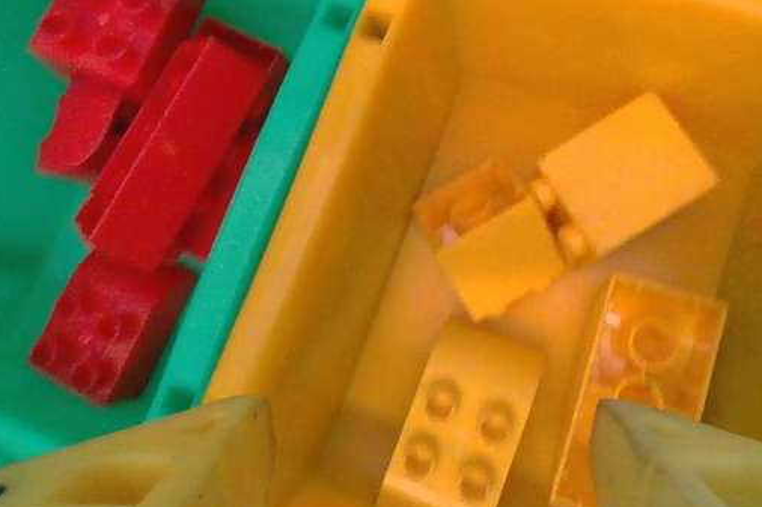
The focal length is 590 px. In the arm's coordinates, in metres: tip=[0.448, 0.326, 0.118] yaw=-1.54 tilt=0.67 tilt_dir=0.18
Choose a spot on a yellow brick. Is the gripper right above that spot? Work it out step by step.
Yellow brick: pixel (463, 429)
Going straight down, the gripper lands at: (463, 386)
Error right in the picture ≈ 0.000 m
Error up in the picture ≈ -0.011 m
Picture right, in the arm's axes = (cos(yaw), sin(yaw)) = (cos(-1.54), sin(-1.54)) = (0.031, -1.000)
Picture up, in the arm's axes = (-sin(yaw), cos(yaw)) = (1.000, 0.031)
Move = error right × picture right + error up × picture up = 0.000 × (0.031, -1.000) + (-0.011) × (1.000, 0.031) = (-0.011, 0.000) m
Goal = tip + move = (0.448, 0.326) + (-0.011, 0.000) = (0.437, 0.326) m
Length of the move = √((-0.011)² + 0.000²) = 0.011 m
Lined up (within 0.02 m)? 0.011 < 0.02, so yes
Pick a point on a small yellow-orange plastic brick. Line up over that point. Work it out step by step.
Small yellow-orange plastic brick: pixel (493, 238)
Going straight down, the gripper lands at: (463, 386)
Error right in the picture ≈ 0.009 m
Error up in the picture ≈ 0.041 m
Picture right, in the arm's axes = (cos(yaw), sin(yaw)) = (cos(-1.54), sin(-1.54)) = (0.031, -1.000)
Picture up, in the arm's axes = (-sin(yaw), cos(yaw)) = (1.000, 0.031)
Move = error right × picture right + error up × picture up = 0.009 × (0.031, -1.000) + 0.041 × (1.000, 0.031) = (0.041, -0.008) m
Goal = tip + move = (0.448, 0.326) + (0.041, -0.008) = (0.489, 0.318) m
Length of the move = √(0.041² + (-0.008)²) = 0.042 m
Lined up already (within 0.02 m)? 0.042 ≥ 0.02, so no
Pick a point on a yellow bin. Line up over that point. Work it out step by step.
Yellow bin: pixel (509, 30)
Going straight down, the gripper lands at: (463, 386)
Error right in the picture ≈ 0.015 m
Error up in the picture ≈ 0.095 m
Picture right, in the arm's axes = (cos(yaw), sin(yaw)) = (cos(-1.54), sin(-1.54)) = (0.031, -1.000)
Picture up, in the arm's axes = (-sin(yaw), cos(yaw)) = (1.000, 0.031)
Move = error right × picture right + error up × picture up = 0.015 × (0.031, -1.000) + 0.095 × (1.000, 0.031) = (0.095, -0.012) m
Goal = tip + move = (0.448, 0.326) + (0.095, -0.012) = (0.543, 0.314) m
Length of the move = √(0.095² + (-0.012)²) = 0.096 m
Lined up already (within 0.02 m)? 0.096 ≥ 0.02, so no
